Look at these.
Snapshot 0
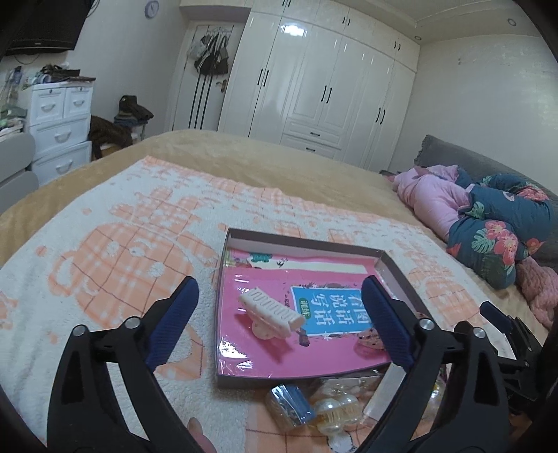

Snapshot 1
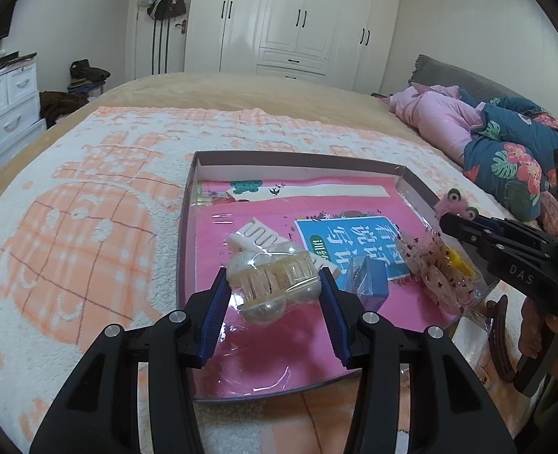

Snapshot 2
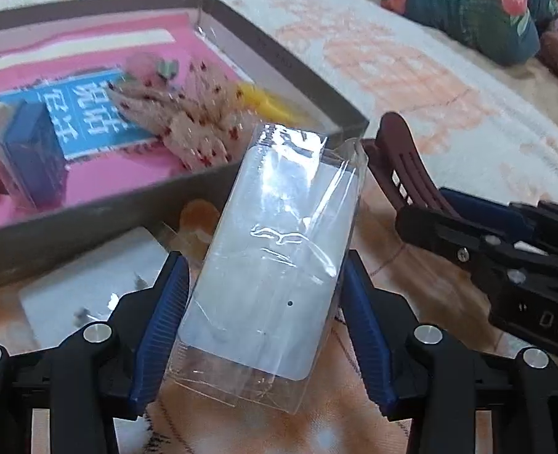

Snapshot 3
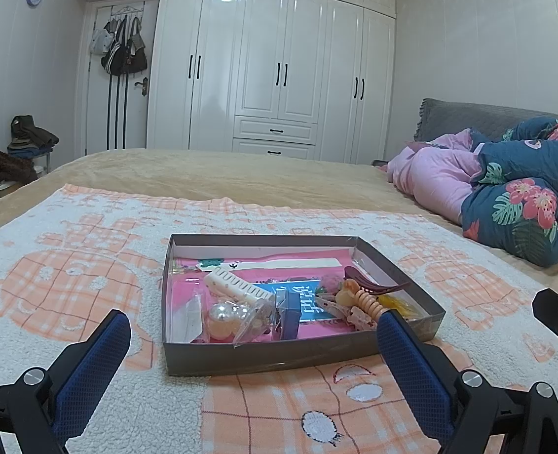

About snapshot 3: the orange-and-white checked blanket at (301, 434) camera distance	7.3 inches.
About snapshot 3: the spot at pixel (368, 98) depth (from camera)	111.6 inches.
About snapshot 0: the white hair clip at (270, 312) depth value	8.1 inches.
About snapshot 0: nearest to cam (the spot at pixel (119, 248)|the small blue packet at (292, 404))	The small blue packet at (292, 404).
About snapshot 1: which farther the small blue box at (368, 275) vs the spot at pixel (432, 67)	The spot at pixel (432, 67).
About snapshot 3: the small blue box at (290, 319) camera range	11.0 inches.
